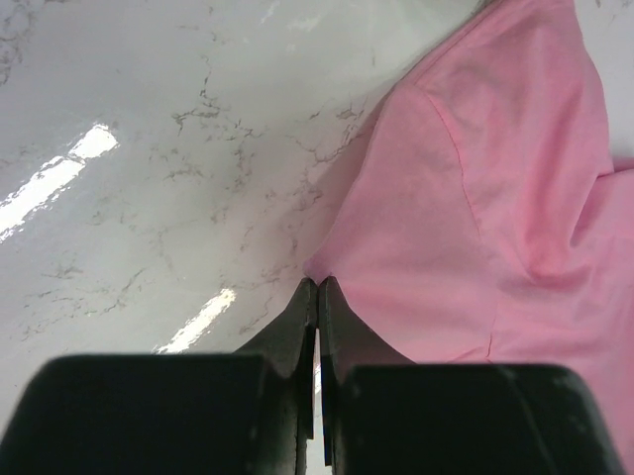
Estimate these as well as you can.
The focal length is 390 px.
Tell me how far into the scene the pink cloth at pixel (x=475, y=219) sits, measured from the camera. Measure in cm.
Approximately 28.4 centimeters.
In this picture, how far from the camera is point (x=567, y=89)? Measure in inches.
Roughly 11.1 inches from the viewpoint.
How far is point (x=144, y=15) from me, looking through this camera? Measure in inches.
Around 7.3 inches.
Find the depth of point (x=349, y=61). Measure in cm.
That's 23.5 centimeters.
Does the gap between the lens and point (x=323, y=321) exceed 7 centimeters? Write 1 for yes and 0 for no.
1
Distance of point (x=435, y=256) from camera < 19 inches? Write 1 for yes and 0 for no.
1
